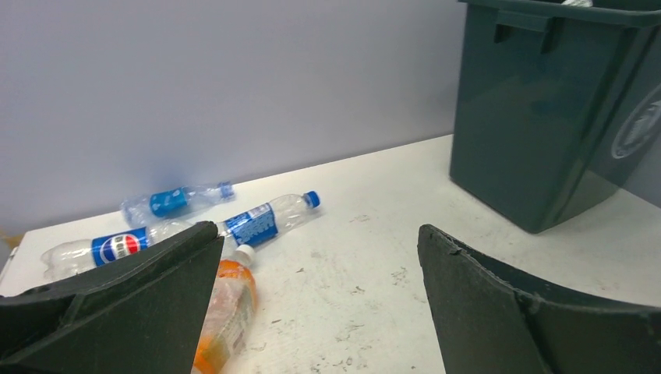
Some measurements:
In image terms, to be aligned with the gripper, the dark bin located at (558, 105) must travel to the left.
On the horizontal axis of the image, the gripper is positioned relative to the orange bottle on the right.
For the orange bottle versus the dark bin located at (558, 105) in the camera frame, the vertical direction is down.
